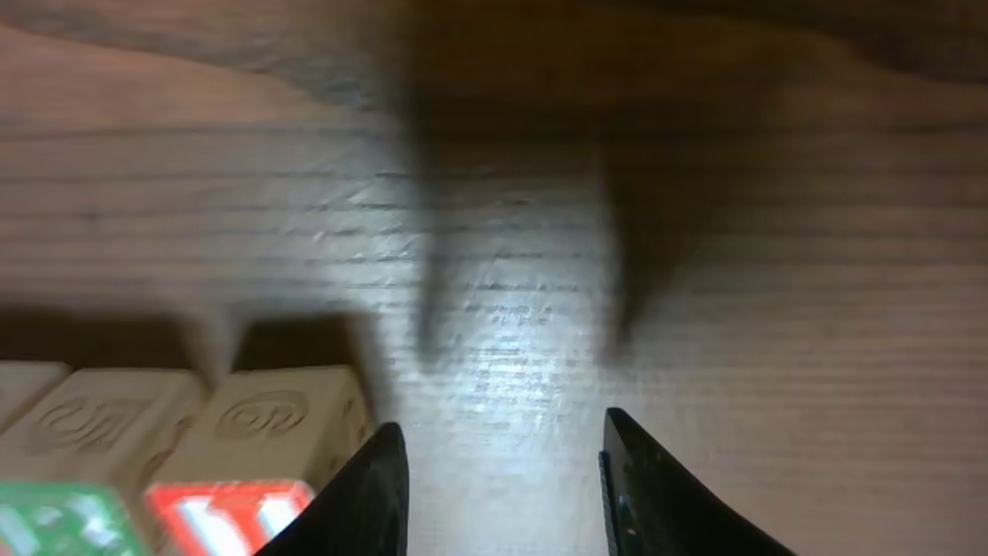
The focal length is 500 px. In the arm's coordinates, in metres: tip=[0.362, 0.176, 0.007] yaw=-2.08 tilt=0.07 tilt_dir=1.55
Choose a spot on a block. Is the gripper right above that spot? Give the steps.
Block: pixel (280, 431)
Where the gripper would land: (493, 397)
Offset right in the picture ~ -0.040 m
Offset up in the picture ~ 0.004 m
Picture right, in the arm's axes = (cos(yaw), sin(yaw)) = (cos(-2.08), sin(-2.08)) = (-0.487, -0.873)
Picture up, in the arm's axes = (-sin(yaw), cos(yaw)) = (0.873, -0.487)
Move = offset right * picture right + offset up * picture up = -0.040 * (-0.487, -0.873) + 0.004 * (0.873, -0.487) = (0.023, 0.033) m
Goal = tip + move = (0.362, 0.176) + (0.023, 0.033) = (0.385, 0.209) m
Distance to move = sqrt(0.023**2 + 0.033**2) = 0.040 m
Lined up (within 0.02 m)? 0.040 >= 0.02, so no
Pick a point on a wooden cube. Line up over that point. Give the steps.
Wooden cube: pixel (28, 379)
Where the gripper would land: (493, 397)
Offset right in the picture ~ -0.104 m
Offset up in the picture ~ 0.003 m
Picture right, in the arm's axes = (cos(yaw), sin(yaw)) = (cos(-2.08), sin(-2.08)) = (-0.487, -0.873)
Picture up, in the arm's axes = (-sin(yaw), cos(yaw)) = (0.873, -0.487)
Move = offset right * picture right + offset up * picture up = -0.104 * (-0.487, -0.873) + 0.003 * (0.873, -0.487) = (0.053, 0.089) m
Goal = tip + move = (0.362, 0.176) + (0.053, 0.089) = (0.415, 0.265) m
Distance to move = sqrt(0.053**2 + 0.089**2) = 0.104 m
Already lined up (within 0.02 m)? 0.104 >= 0.02, so no
